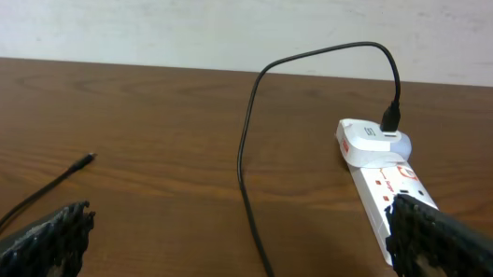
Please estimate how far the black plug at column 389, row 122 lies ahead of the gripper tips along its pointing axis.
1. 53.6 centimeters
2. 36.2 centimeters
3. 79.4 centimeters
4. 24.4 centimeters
4
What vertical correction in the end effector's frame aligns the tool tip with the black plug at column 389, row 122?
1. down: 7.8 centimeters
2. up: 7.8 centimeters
1
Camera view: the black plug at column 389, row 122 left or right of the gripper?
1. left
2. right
2
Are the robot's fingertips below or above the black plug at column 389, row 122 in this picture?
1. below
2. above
1
